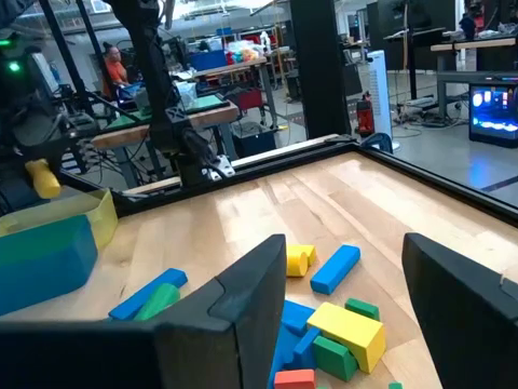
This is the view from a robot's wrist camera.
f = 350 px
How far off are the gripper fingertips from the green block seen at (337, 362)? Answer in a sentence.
That's about 8.0 in.
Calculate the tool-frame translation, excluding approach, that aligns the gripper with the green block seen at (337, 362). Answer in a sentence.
The gripper should go 0.5 in to the right and 6.5 in down.
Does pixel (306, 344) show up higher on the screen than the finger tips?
No.
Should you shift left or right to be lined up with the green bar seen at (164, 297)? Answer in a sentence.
For the green bar seen at (164, 297), it's left.
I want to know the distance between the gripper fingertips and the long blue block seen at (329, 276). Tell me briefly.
About 11.2 in straight-line.
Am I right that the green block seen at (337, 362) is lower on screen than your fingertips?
Yes.
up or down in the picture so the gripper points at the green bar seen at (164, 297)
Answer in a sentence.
The answer is down.
